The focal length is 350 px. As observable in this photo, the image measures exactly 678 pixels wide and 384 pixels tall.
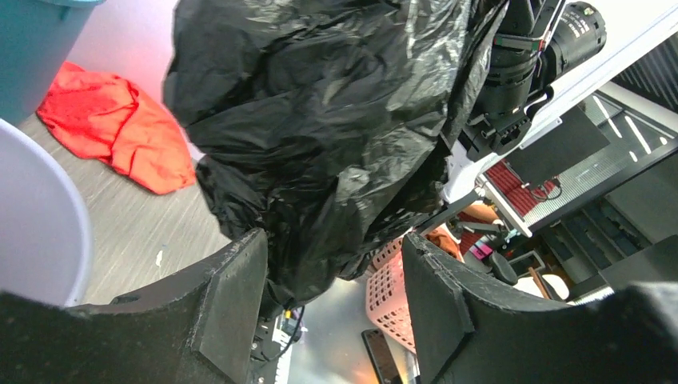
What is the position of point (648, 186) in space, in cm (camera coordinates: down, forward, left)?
(-7.1, 328.2, -298.1)

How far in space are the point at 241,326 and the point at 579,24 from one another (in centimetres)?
36.3

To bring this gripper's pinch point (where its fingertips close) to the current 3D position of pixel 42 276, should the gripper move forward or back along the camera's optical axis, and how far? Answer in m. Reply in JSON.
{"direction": "forward", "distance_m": 0.109}

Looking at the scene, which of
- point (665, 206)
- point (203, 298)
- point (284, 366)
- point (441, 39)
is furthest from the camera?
point (665, 206)

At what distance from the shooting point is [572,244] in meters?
3.669

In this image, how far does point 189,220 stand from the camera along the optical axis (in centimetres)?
66.7

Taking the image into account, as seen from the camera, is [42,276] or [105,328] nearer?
[105,328]

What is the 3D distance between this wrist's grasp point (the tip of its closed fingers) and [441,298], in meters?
0.067

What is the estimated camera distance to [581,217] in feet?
12.141

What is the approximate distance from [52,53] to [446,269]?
56.7cm

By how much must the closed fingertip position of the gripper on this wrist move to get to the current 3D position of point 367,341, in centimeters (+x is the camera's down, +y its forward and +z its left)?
(32.4, 65.1, -6.9)

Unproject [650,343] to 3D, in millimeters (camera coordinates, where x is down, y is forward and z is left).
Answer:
(15, 35, -32)

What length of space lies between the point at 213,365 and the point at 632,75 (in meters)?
4.553

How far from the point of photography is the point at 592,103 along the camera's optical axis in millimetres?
3831

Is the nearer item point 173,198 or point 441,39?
point 441,39

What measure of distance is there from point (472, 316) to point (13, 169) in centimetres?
33.8

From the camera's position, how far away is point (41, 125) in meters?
0.569

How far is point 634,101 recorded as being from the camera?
3.425m

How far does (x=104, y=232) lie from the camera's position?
1.750 feet

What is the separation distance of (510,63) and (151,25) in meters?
0.675

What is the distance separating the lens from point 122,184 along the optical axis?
2.002 ft

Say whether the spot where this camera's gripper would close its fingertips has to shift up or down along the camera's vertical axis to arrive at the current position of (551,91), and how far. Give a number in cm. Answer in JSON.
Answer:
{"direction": "up", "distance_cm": 11.8}

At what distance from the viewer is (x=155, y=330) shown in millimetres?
58

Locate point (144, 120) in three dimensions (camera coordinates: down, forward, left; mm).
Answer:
(-140, 651, 369)

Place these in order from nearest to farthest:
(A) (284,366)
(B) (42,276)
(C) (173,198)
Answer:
1. (B) (42,276)
2. (A) (284,366)
3. (C) (173,198)

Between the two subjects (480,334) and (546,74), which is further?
(546,74)

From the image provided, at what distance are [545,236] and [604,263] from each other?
669mm
